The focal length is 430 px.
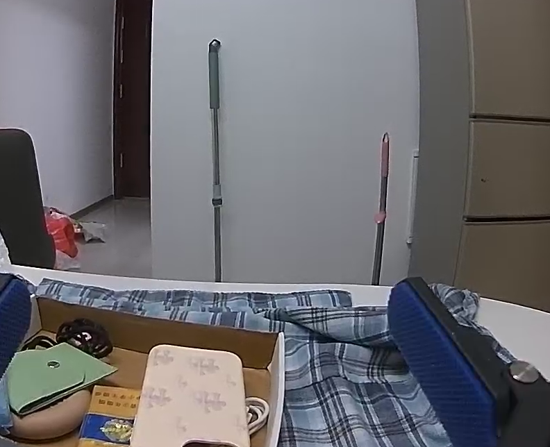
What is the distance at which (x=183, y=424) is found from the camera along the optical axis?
9.73 inches

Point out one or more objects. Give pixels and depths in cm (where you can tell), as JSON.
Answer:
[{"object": "green pouch", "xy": [48, 375], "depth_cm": 27.2}, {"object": "cream phone case", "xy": [191, 410], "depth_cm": 26.2}, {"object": "blue plaid cloth", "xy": [354, 441], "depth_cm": 26.6}, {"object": "yellow carton", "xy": [104, 438], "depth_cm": 23.0}, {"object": "mop", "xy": [215, 164], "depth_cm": 144.2}, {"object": "black cord", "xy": [76, 334]}]

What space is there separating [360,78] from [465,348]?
55.60 inches

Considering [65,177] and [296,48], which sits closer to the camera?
[296,48]

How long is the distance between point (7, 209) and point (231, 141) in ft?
2.514

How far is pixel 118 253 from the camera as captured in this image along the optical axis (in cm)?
273.4

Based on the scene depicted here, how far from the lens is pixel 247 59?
4.503ft

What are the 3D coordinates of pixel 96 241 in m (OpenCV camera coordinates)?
(-1.286, 0.161, 2.930)

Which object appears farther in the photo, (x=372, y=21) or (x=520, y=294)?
(x=372, y=21)

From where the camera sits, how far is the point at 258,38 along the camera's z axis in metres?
1.355

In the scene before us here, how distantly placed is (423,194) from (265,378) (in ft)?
3.779

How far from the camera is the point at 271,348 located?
0.357m

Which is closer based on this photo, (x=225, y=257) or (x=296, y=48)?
(x=296, y=48)

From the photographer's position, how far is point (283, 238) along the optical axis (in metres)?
1.510

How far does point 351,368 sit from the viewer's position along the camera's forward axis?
0.367m

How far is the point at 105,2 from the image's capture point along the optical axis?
3.502m

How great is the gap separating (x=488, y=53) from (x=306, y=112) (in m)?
0.675

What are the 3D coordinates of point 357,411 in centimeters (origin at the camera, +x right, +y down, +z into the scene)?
(6.6, 14.3, 29.9)
